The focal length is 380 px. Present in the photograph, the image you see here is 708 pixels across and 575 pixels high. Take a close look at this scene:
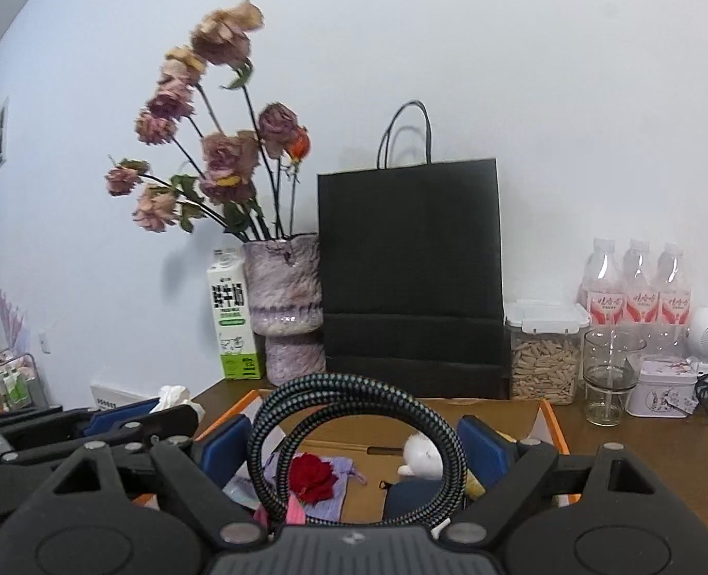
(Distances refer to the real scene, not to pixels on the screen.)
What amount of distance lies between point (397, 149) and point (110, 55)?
91.6 centimetres

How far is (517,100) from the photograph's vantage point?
508mm

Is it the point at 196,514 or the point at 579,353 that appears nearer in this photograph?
the point at 196,514

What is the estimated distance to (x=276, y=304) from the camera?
1.890ft

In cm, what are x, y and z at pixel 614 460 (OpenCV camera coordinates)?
(6.3, 3.9, 7.0)

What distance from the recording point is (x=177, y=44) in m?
0.706

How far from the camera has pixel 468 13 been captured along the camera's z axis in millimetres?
498

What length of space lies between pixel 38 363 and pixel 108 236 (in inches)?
37.78

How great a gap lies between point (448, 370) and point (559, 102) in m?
0.448

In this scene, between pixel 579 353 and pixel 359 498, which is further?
pixel 579 353

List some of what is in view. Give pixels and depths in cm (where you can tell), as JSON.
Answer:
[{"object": "coiled braided black cable", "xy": [355, 395]}, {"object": "box", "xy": [553, 424], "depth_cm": 30.3}, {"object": "glass", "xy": [610, 375]}, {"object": "lilac pouch", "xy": [336, 494], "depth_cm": 33.7}, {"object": "tin", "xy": [664, 393], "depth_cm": 37.4}]

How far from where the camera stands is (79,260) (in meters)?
0.981

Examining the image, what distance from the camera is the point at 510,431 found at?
367mm

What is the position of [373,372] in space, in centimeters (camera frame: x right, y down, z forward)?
(2.8, 12.4, 55.0)

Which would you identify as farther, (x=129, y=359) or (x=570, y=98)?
(x=129, y=359)

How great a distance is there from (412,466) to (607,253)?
1.328 feet

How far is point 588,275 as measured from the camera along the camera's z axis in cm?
48.8

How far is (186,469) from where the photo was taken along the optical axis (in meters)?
0.070
